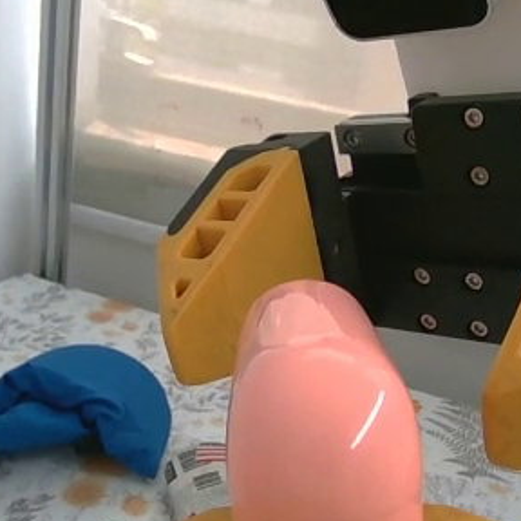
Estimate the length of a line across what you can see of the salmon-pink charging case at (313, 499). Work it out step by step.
Physical size ~ 2.0 cm
Endpoints: (232, 499), (422, 499)
Size in pixels = 422 - 232 = 190 px
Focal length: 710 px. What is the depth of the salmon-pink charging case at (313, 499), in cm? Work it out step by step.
Distance from the camera = focal length * physical size / size in pixels = 710 * 2.0 / 190 = 7.5 cm
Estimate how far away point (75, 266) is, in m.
0.924
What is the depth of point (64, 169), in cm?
84.0
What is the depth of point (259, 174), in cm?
18.4
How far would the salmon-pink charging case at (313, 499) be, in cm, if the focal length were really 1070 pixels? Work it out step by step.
Distance from the camera = focal length * physical size / size in pixels = 1070 * 2.0 / 190 = 11.3 cm
